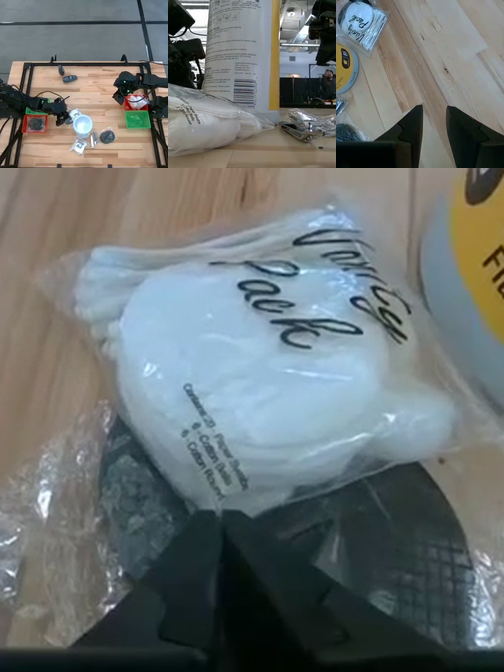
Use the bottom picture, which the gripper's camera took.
- less depth (pixel (482, 335) vs pixel (324, 394)): pixel (324, 394)
- closer to viewer pixel (246, 489) vs pixel (412, 290): pixel (246, 489)
- line length pixel (482, 335) to pixel (122, 326): 10 centimetres
- depth at pixel (122, 326): 12 centimetres
